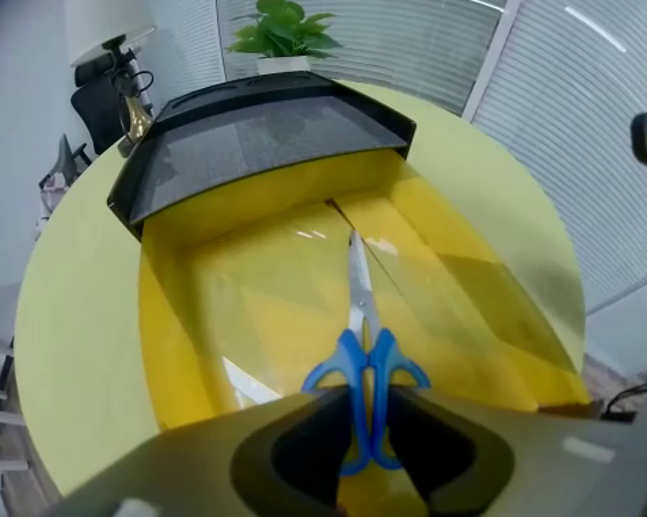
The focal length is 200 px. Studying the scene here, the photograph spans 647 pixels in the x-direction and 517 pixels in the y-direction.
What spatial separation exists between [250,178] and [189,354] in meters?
0.113

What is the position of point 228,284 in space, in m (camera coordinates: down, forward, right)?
(0.017, 0.138, -0.066)

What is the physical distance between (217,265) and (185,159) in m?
0.085

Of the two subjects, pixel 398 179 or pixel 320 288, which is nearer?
pixel 320 288

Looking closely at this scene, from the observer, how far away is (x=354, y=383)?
97 millimetres

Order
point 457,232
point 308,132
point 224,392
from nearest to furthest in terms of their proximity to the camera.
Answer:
point 224,392 → point 457,232 → point 308,132

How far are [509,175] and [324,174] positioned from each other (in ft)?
1.125

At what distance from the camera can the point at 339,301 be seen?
130mm

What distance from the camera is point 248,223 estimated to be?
0.531ft

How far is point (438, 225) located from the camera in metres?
0.139

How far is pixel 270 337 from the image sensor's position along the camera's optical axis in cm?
11.9

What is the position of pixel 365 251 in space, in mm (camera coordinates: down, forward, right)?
(-5, 151, 31)

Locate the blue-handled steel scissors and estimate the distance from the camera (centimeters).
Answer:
(362, 345), 11.4 centimeters

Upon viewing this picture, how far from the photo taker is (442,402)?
5.7 cm

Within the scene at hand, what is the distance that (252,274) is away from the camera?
143 mm

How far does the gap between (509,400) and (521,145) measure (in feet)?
2.451

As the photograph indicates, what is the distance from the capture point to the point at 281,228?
16.5cm

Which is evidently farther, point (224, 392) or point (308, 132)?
point (308, 132)
